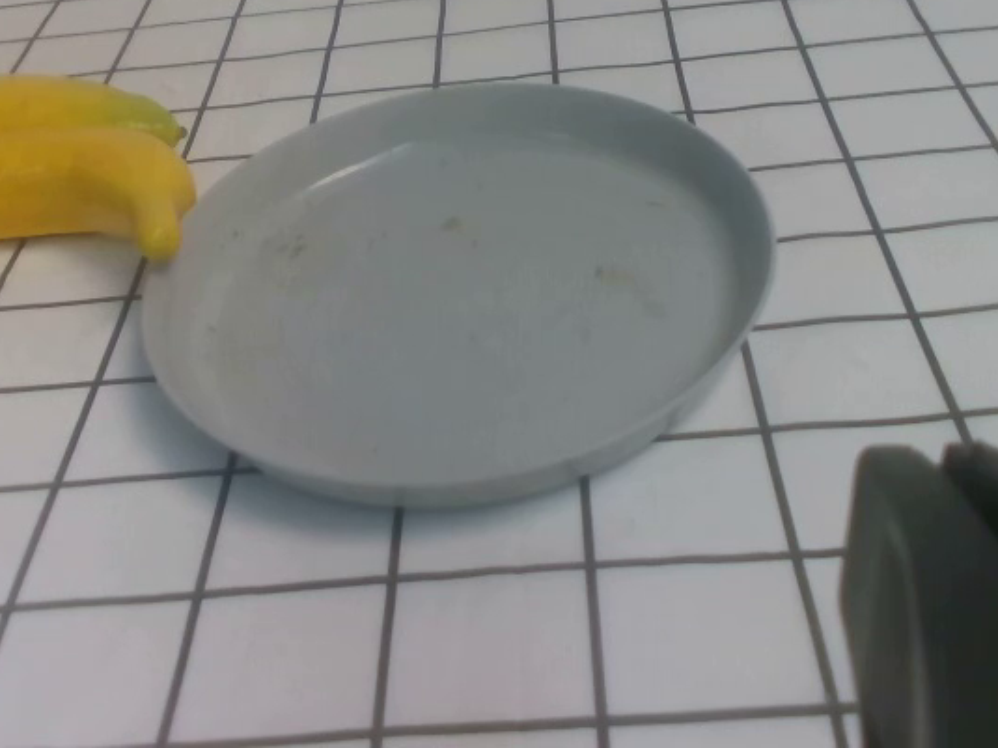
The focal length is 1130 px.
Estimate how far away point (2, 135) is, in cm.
39.9
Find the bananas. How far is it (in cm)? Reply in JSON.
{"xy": [25, 163], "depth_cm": 38.6}
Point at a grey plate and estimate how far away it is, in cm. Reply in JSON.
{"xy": [454, 282], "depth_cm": 36.1}
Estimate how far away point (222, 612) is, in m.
0.280
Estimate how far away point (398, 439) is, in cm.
31.2
